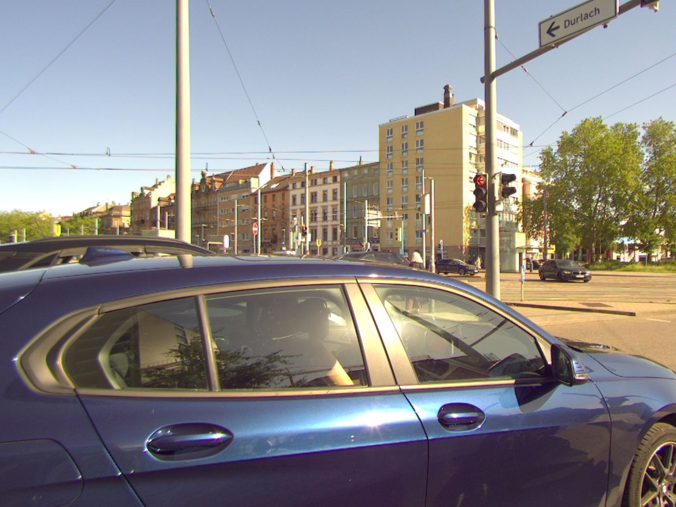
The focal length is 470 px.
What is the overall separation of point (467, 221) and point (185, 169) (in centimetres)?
6346

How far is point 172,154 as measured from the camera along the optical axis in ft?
28.2

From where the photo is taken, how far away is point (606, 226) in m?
71.9

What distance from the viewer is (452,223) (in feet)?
222

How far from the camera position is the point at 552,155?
223ft

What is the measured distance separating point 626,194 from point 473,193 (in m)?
60.1

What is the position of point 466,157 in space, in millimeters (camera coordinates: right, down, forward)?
(18998, -13554, 68433)

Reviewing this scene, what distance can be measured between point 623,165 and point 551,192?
10125mm

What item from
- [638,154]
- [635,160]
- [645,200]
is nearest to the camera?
[635,160]

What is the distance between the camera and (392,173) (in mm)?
75738

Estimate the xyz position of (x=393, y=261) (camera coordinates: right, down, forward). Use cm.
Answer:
(28, 4, 232)

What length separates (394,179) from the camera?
247 ft

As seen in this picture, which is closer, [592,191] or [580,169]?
[580,169]

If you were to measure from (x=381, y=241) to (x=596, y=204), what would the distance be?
104 feet

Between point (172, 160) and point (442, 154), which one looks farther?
point (442, 154)

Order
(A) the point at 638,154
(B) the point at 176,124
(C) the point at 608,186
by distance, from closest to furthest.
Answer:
(B) the point at 176,124, (C) the point at 608,186, (A) the point at 638,154

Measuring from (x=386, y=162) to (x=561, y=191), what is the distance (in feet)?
88.9

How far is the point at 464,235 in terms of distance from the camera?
67.6 meters

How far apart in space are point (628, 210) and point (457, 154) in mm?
23998

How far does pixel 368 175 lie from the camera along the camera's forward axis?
7939cm

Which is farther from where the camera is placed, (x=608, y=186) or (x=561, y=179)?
(x=561, y=179)

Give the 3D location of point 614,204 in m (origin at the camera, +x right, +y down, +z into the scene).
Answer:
(36.02, -6.08, 59.69)

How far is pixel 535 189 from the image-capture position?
6823 centimetres
